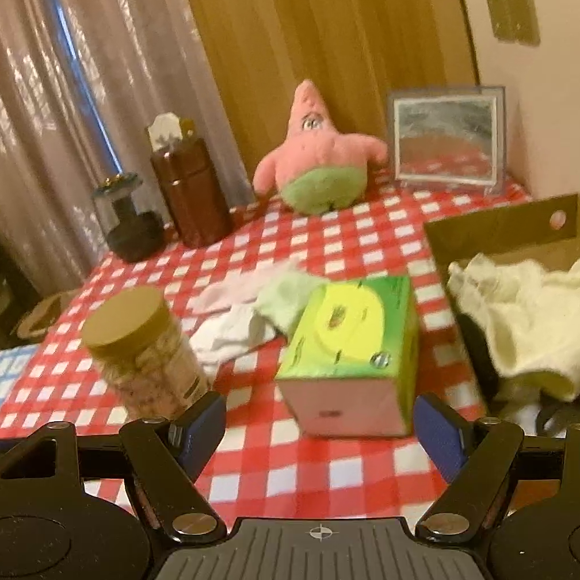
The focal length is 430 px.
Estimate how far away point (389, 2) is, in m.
0.645
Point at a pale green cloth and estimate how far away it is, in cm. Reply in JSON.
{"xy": [284, 297], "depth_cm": 48.0}
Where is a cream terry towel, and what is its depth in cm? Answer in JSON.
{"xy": [546, 325], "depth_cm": 30.8}
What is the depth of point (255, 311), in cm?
47.9
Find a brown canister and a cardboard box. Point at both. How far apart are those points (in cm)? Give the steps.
Brown canister: at (182, 164), depth ≈ 70.2 cm
Cardboard box: at (348, 370), depth ≈ 30.6 cm
Difference in the image plane ≈ 38.6 cm
Depth difference = 70.2 - 30.6 = 39.6 cm
Total distance = sqrt(difference in the image plane^2 + depth difference^2) = sqrt(38.6^2 + 39.6^2) = 55.3 cm
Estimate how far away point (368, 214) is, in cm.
69.3
